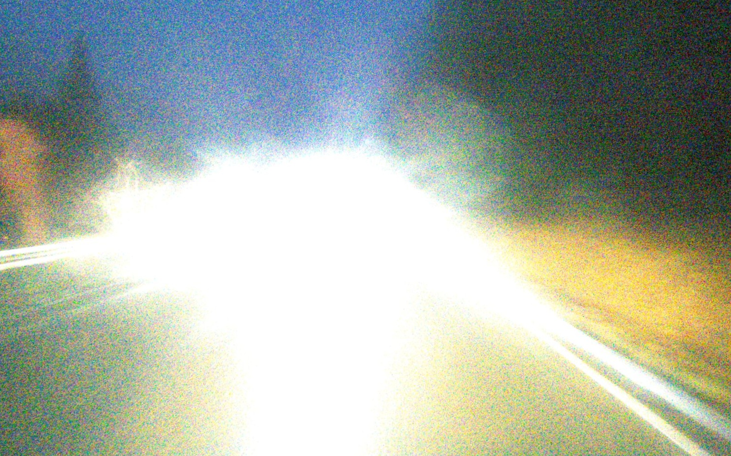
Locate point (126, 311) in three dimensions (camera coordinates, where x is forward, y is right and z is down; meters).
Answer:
(11.19, -3.30, 1.09)

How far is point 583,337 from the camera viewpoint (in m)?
9.17

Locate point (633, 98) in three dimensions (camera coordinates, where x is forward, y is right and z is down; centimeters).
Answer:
(2223, 764, -352)

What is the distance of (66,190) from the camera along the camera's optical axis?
54373 mm

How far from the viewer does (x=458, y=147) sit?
55377 mm

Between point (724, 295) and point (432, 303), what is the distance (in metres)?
4.68

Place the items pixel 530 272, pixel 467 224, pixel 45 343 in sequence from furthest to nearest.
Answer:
pixel 467 224
pixel 530 272
pixel 45 343

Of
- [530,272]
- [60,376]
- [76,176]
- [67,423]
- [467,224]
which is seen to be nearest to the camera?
[67,423]

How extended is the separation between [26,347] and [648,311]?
24.7 ft

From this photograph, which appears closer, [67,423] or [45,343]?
[67,423]

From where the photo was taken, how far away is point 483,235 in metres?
29.3

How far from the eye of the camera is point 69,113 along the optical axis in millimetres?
54310

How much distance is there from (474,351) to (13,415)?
4611 mm

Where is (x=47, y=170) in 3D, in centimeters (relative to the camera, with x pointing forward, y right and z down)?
(5458, -2145, -372)

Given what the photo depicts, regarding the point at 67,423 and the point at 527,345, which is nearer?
the point at 67,423

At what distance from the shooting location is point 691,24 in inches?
645

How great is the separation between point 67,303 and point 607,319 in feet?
26.5

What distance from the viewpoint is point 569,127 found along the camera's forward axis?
27.5m

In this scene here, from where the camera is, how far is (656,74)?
20.6 metres

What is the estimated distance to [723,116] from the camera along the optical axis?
16494 millimetres

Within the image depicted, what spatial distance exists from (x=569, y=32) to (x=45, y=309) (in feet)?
53.9

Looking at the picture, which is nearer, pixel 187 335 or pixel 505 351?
pixel 505 351

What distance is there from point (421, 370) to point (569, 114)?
22.1 meters
